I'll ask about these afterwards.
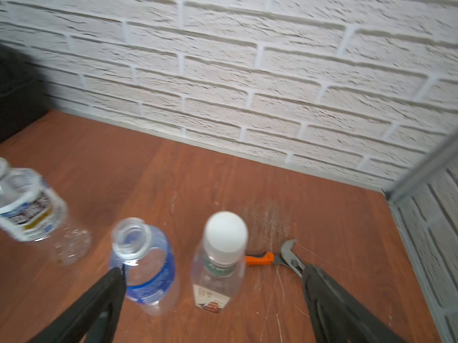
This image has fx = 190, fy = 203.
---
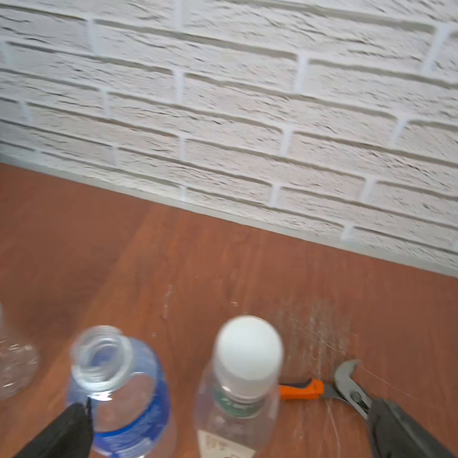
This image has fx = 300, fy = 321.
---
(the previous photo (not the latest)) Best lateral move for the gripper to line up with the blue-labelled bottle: left.
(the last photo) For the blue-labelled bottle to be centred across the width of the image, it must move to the right.
